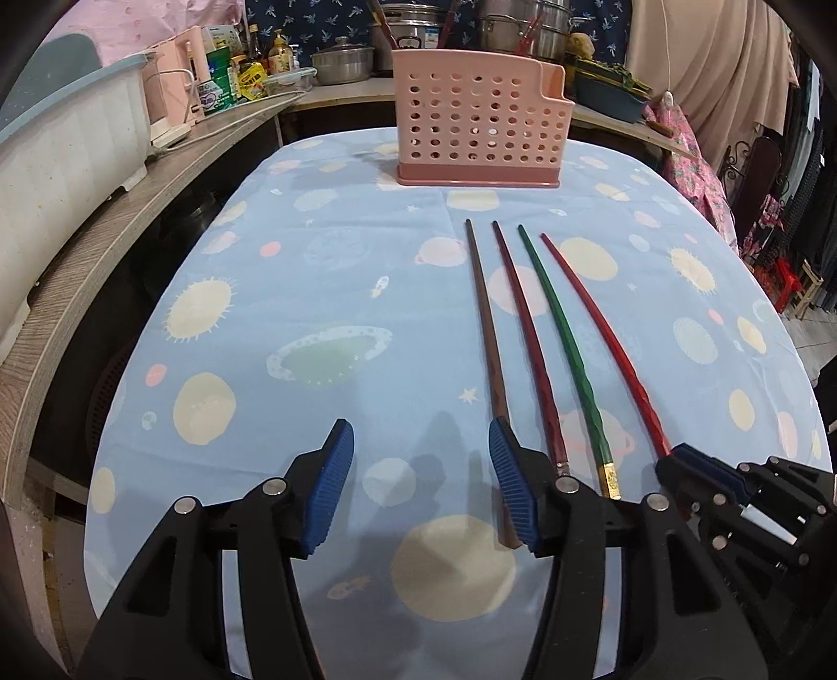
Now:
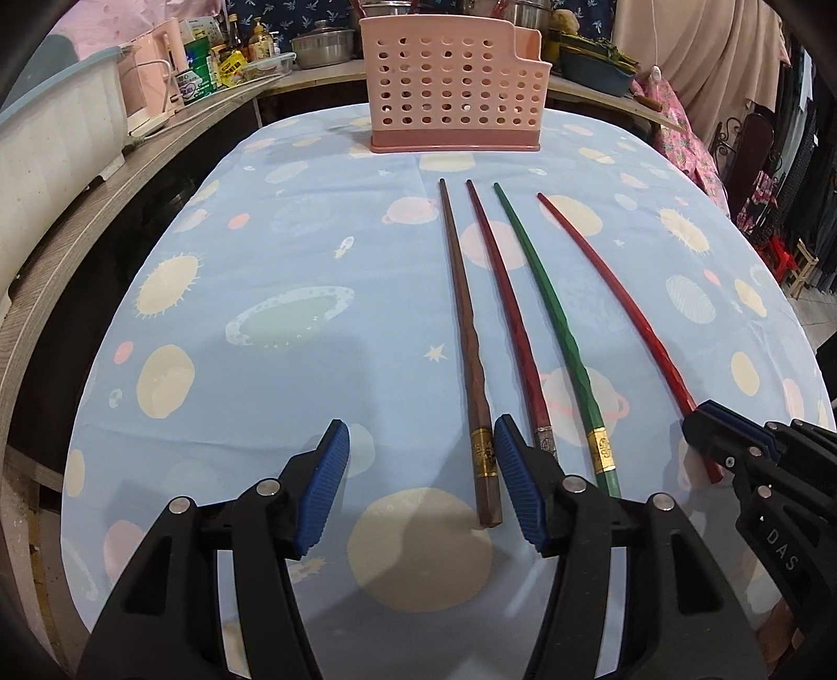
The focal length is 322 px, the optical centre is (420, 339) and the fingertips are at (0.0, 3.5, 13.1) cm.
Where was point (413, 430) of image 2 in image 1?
[448, 465]
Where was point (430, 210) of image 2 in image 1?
[459, 251]
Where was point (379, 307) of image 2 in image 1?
[415, 350]
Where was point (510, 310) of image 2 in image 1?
[534, 355]
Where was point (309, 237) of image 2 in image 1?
[344, 273]
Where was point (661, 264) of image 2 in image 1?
[669, 307]
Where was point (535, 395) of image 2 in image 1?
[555, 434]
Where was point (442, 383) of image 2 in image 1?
[474, 423]
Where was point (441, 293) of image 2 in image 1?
[471, 337]
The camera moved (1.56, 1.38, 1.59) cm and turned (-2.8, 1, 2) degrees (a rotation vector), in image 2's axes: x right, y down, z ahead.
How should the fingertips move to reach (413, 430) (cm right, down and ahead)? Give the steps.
Same point in image 1: (448, 465)
Lens distortion: small
Without the rotation = (448, 465) rotated by (2.8, -1, -2) degrees = (446, 446)
Shift in x = 446 - 413 = 33 px
Pixels from centre = 446 - 420 = 26 px
Depth = (focal length * move right - pixels from centre * move ahead) / shift = (322 * 1.56 - 26 * 1.59) / 33 = (502.32 - 41.34) / 33 = 460.98 / 33 = 14.0 cm
Right of the camera = (x - centre x) * depth / focal length = (413 - 420) * 14.0 / 322 = -0.3 cm
Down from the camera = (y - centre y) * depth / focal length = (430 - 339) * 14.0 / 322 = 4.0 cm
Offset = (right, down, depth) - fingertips = (-0.3, 4.0, 14.0) - (0.0, 3.5, 13.1) = (-0.3, 0.5, 0.9) cm
Between the fingers? maybe
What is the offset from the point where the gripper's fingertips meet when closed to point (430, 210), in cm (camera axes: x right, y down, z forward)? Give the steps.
Same point in image 1: (459, 251)
Lens distortion: too large to triangulate
Estimated depth ≈ 21.7 cm
Right of the camera ≈ 0.8 cm
Down from the camera ≈ -9.2 cm
Offset = (right, down, depth) - fingertips = (0.8, -9.2, 21.7) - (0.0, 3.5, 13.1) = (0.8, -12.7, 8.6) cm
Between the fingers? no
